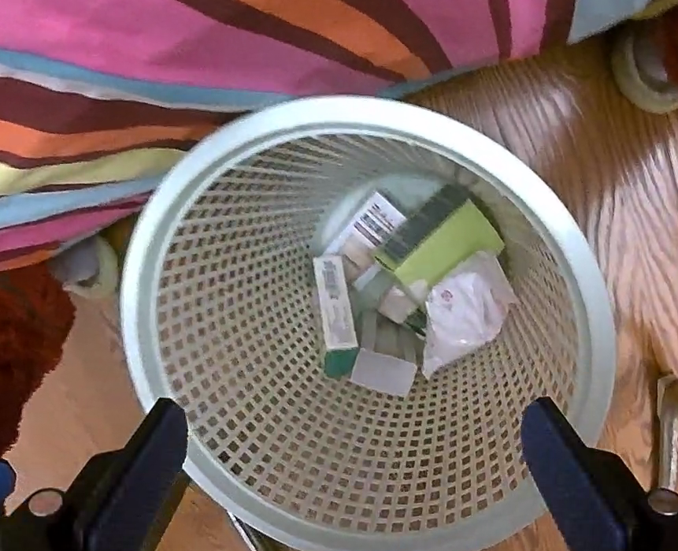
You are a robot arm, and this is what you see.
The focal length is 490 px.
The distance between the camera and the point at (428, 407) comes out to 12.9 inches.
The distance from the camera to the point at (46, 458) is 27.3 inches.
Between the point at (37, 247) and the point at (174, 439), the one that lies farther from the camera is the point at (37, 247).
